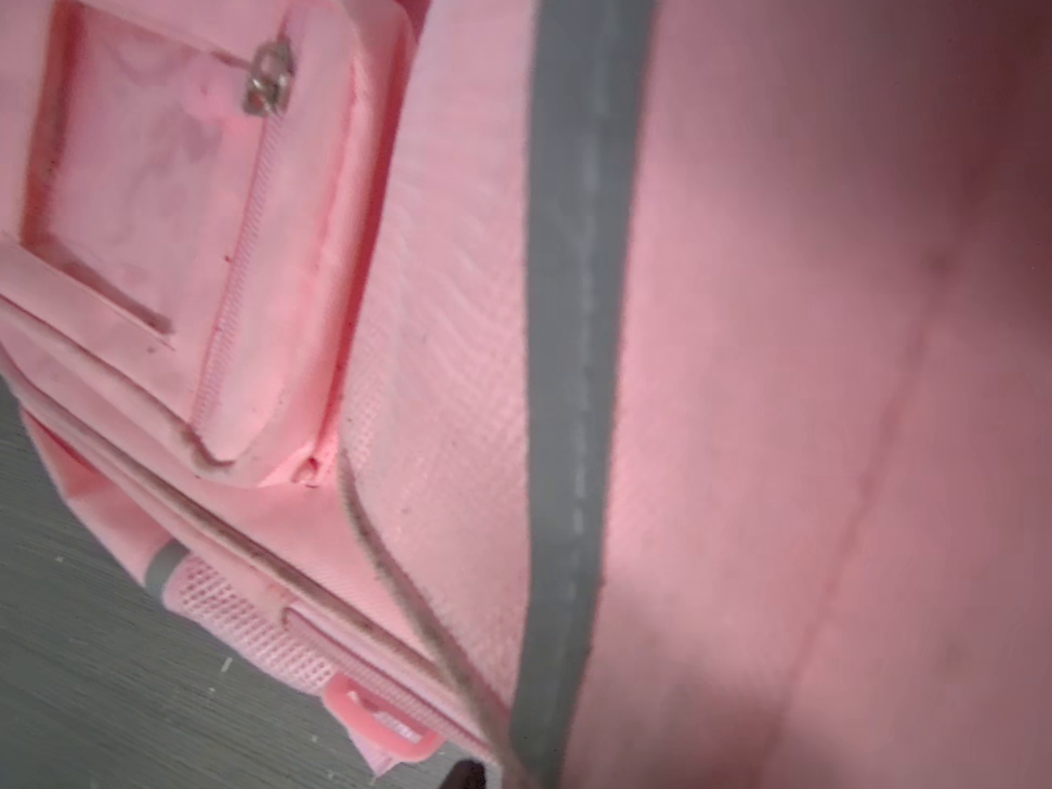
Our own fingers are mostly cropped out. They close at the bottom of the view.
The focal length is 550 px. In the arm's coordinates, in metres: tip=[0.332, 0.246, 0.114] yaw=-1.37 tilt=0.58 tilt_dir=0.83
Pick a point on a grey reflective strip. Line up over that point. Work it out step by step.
Grey reflective strip: pixel (171, 552)
Where the gripper would land: (705, 626)
Offset right in the image ≈ -0.142 m
Offset up in the image ≈ 0.028 m
Image right, in the arm's axes = (cos(yaw), sin(yaw)) = (cos(-1.37), sin(-1.37)) = (0.199, -0.980)
Image up, in the arm's axes = (-sin(yaw), cos(yaw)) = (0.980, 0.199)
Move = offset right × image right + offset up × image up = -0.142 × (0.199, -0.980) + 0.028 × (0.980, 0.199) = (-0.001, 0.145) m
New position = tip + move = (0.332, 0.246) + (-0.001, 0.145) = (0.331, 0.391) m
Distance to move = √((-0.001)² + 0.145²) = 0.145 m
Lined up before moving (within 0.02 m)? 0.145 ≥ 0.02, so no
